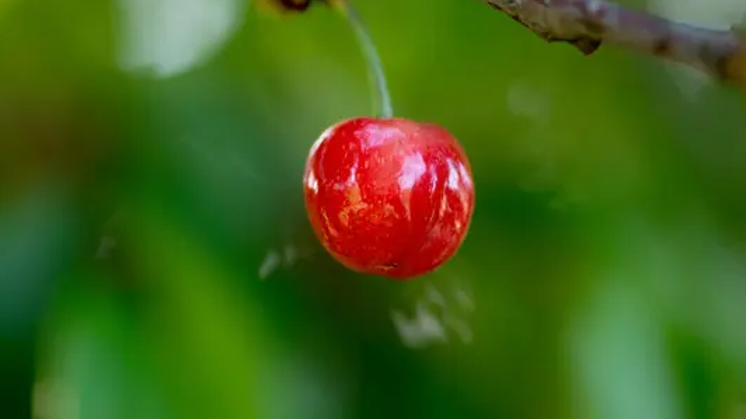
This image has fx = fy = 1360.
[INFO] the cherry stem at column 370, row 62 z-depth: 16 centimetres
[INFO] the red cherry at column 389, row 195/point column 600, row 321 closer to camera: The red cherry at column 389, row 195
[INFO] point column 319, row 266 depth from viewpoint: 23 centimetres
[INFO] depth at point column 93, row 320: 20 centimetres
